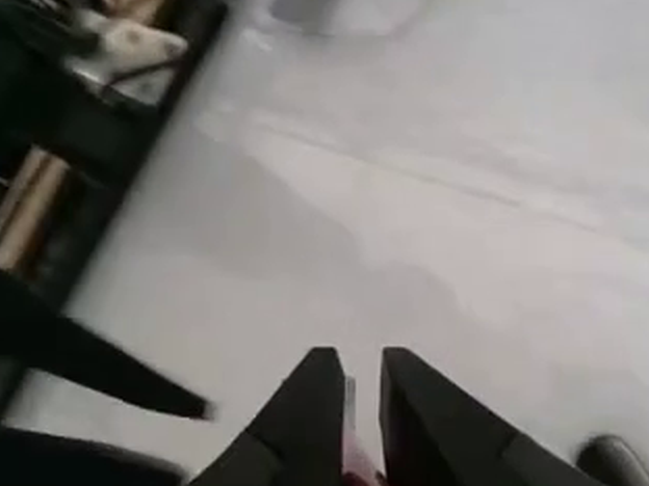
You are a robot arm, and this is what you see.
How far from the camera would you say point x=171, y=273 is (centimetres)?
~40.8cm

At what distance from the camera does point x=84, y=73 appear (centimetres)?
~48.5cm

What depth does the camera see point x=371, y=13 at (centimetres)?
~37.9cm

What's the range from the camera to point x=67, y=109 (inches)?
~17.6in

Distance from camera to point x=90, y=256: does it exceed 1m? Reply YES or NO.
NO

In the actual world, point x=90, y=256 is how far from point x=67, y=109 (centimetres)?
~10.5cm

